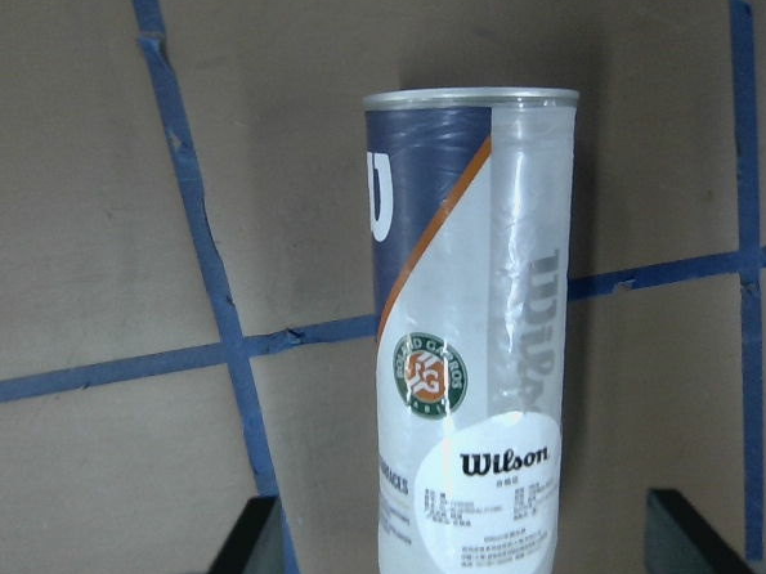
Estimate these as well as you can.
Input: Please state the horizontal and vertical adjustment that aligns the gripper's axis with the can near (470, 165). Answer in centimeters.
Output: 0.5 right / 9.5 up
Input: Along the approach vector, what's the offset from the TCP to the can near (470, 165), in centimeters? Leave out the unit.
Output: 3.6
